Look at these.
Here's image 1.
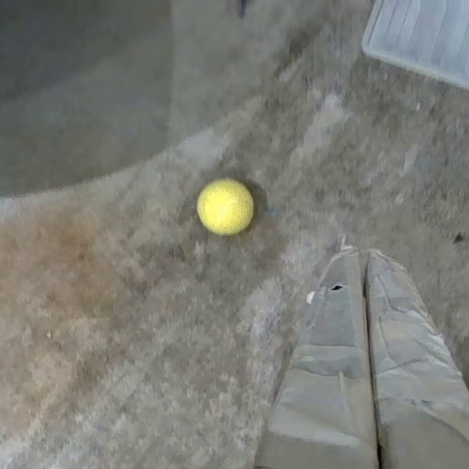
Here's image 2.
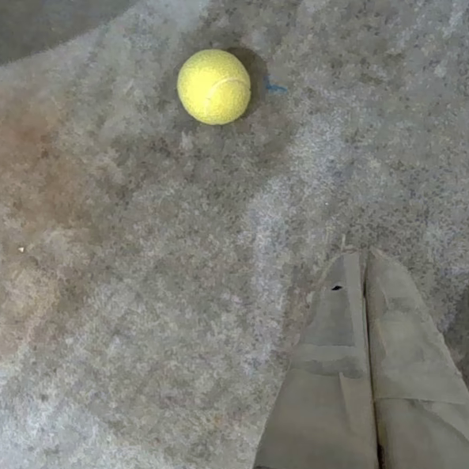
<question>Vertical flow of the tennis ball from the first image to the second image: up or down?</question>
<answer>Up</answer>
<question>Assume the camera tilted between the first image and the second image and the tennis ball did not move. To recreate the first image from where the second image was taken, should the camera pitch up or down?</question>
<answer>Up</answer>
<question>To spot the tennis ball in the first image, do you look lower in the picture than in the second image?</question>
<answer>Yes</answer>
